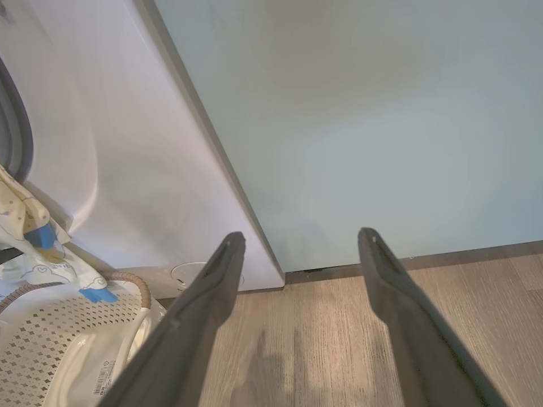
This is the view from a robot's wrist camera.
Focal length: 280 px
distance from the washing machine near x=111, y=170 to the spot at x=70, y=255 is roughly 19 centimeters
The spot at x=427, y=168 and the spot at x=27, y=174 sit about 42 centimeters from each other.
Measured from the camera, the closer of the spot at x=27, y=174 and the spot at x=229, y=142 is the spot at x=229, y=142.
From where the picture was taken, the washing machine near x=111, y=170 is about 28 centimeters away.
Between the spot at x=70, y=255 and the spot at x=270, y=189, the lens is nearest to the spot at x=270, y=189.
From the viewpoint of this photo, the spot at x=427, y=168 is 26 centimeters away.
The spot at x=321, y=73 lies at roughly 20 centimeters from the camera.
The spot at x=294, y=185 is at a depth of 28 centimeters.
